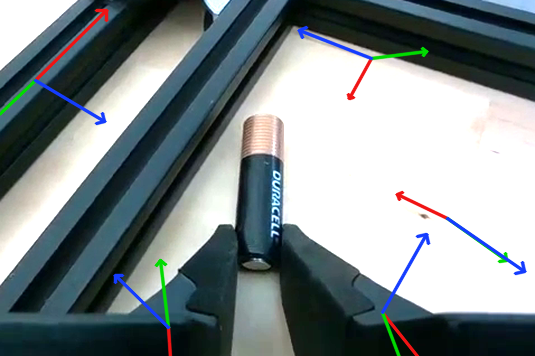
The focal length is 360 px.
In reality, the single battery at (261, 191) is 1.2 cm wide.
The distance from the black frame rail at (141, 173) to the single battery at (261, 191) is 3.3 cm.
